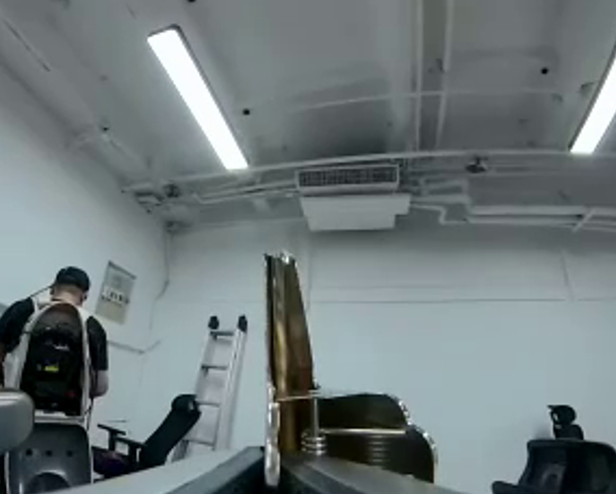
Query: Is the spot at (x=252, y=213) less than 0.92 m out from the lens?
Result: No.
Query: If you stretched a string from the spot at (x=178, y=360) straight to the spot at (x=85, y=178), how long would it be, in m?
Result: I get 0.694 m.
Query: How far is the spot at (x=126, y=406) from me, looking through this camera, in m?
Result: The camera is 0.960 m from the spot at (x=126, y=406).
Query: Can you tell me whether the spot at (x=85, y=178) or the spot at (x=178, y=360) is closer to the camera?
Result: The spot at (x=85, y=178).
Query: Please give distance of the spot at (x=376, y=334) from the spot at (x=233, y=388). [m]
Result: That's roughly 0.499 m.
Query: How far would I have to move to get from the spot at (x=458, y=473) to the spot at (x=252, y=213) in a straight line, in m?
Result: That's roughly 1.130 m.
